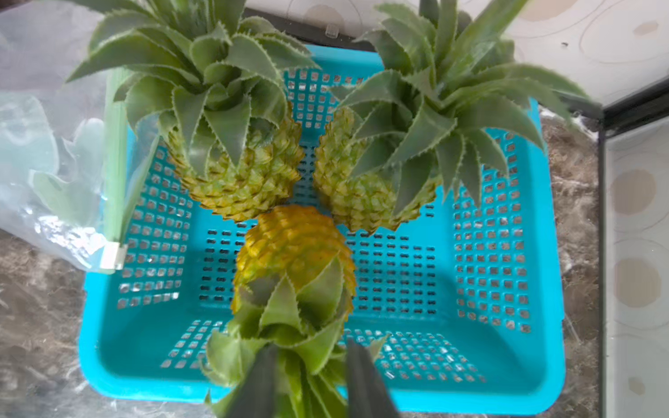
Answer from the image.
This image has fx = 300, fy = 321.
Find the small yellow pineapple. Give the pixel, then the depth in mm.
(294, 251), 204 millimetres
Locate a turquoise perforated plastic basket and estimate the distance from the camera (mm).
(463, 398), 234 millimetres
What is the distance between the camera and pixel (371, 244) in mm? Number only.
345
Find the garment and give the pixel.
No garment in this image
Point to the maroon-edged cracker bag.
Can't see any maroon-edged cracker bag
